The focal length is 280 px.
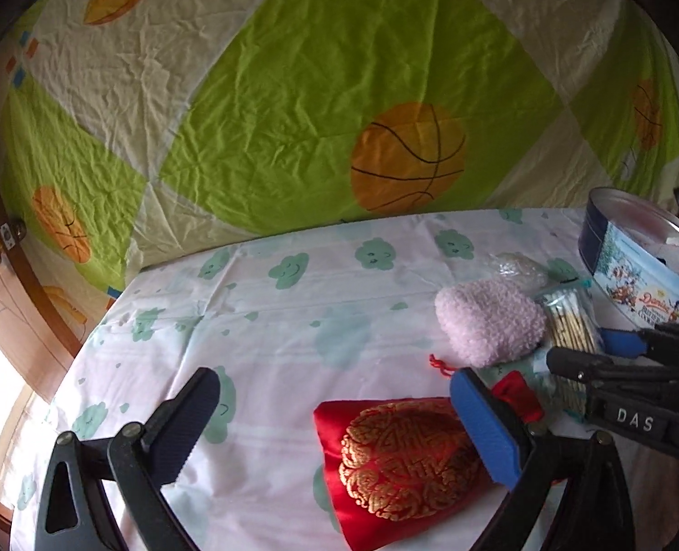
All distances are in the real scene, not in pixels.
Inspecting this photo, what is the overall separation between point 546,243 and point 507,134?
0.14 m

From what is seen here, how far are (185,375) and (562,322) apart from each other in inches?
11.67

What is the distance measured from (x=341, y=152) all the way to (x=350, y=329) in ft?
0.63

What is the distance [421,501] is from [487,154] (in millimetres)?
361

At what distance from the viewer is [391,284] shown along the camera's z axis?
10.06 inches

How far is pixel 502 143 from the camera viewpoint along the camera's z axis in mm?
283

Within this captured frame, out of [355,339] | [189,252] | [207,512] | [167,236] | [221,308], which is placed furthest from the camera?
[189,252]

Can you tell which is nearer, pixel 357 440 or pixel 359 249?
pixel 357 440

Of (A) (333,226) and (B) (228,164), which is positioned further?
(A) (333,226)

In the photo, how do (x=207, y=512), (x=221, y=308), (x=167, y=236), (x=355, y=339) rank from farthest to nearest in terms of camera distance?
(x=167, y=236)
(x=221, y=308)
(x=355, y=339)
(x=207, y=512)

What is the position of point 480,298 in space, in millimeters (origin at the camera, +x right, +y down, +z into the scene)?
(97, 15, 173)

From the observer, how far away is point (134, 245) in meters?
0.34

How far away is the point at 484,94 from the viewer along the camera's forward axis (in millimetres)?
237

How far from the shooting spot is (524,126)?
264 mm

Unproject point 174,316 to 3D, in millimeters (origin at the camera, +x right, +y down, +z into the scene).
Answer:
(-183, 44, 268)

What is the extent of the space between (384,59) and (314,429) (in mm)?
329

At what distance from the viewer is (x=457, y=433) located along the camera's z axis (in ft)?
0.34

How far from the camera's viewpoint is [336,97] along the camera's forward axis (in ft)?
0.81

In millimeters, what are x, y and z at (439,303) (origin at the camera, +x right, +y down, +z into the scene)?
(72, 19, 191)

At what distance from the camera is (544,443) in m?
0.05

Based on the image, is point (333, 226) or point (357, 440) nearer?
point (357, 440)

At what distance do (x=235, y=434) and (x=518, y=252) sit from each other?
32.2 cm

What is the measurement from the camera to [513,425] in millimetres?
64
